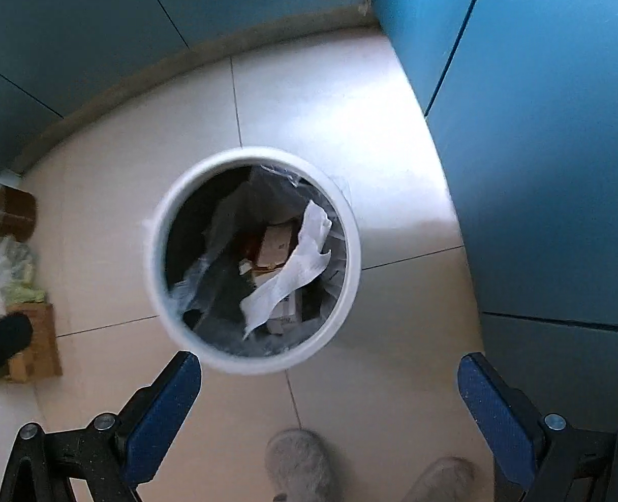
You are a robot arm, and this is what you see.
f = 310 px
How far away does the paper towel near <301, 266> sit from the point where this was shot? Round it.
36 centimeters

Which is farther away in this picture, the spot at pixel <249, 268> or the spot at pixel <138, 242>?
The spot at pixel <138, 242>

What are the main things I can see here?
A white bin with a liner and rubbish in it, a tiled floor, blue cabinets, a pair of gripper jaws, grey footwear at the bottom, and some items including a brown box at the left edge.

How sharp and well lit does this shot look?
Slightly soft, with dim, uneven light and floor glare

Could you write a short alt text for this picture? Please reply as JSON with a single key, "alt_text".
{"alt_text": "Top-down view of a round white bin with a plastic liner and some rubbish inside, standing on a tiled floor near blue cabinets, with gripper jaws at the lower edges."}

